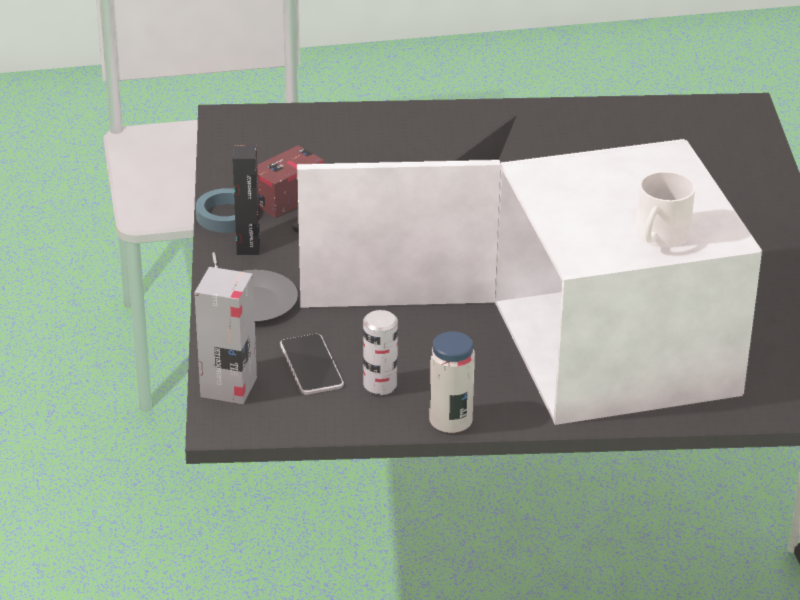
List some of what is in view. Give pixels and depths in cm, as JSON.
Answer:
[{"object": "jar", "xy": [452, 382], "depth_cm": 329.9}, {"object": "phone", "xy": [311, 364], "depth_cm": 348.9}]

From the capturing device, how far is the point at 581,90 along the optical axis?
573.6 cm

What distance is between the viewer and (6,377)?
4718 millimetres

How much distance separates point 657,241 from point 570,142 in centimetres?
80.1

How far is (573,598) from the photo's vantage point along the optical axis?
4174 mm

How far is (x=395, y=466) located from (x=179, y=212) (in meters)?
0.683

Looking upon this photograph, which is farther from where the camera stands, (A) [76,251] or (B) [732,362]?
(A) [76,251]

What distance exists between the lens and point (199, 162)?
3.993 m

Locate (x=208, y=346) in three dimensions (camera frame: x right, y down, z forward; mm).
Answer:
(-296, 72, 3367)

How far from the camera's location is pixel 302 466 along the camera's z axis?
4485 millimetres

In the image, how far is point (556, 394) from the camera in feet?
10.991

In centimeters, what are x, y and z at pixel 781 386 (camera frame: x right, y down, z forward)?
(60.6, 13.7, 346.6)

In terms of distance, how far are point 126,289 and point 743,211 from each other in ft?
5.254

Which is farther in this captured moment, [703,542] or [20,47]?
[20,47]

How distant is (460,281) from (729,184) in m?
0.626

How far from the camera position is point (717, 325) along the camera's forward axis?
3.348 m

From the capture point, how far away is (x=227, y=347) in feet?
11.018
